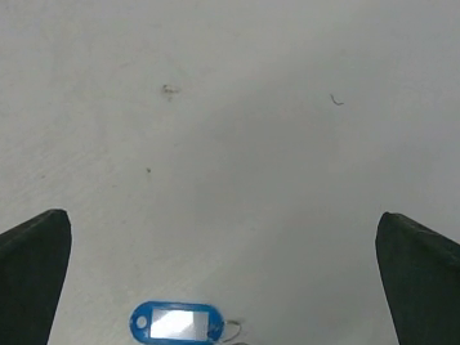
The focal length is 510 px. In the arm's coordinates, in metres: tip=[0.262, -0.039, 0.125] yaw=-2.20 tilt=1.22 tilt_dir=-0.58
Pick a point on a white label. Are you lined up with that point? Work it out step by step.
White label: pixel (174, 323)
Where the gripper would land, going straight down: (254, 277)
Error right in the image ≈ -0.042 m
Error up in the image ≈ -0.023 m
Image right, in the arm's axes = (cos(yaw), sin(yaw)) = (cos(-2.20), sin(-2.20)) = (-0.589, -0.808)
Image up, in the arm's axes = (-sin(yaw), cos(yaw)) = (0.808, -0.589)
Move = error right * image right + error up * image up = -0.042 * (-0.589, -0.808) + (-0.023) * (0.808, -0.589) = (0.006, 0.047) m
Goal = tip + move = (0.262, -0.039) + (0.006, 0.047) = (0.268, 0.008) m
Distance to move = sqrt(0.006^2 + 0.047^2) = 0.047 m
Lined up (within 0.02 m)? 0.047 >= 0.02, so no
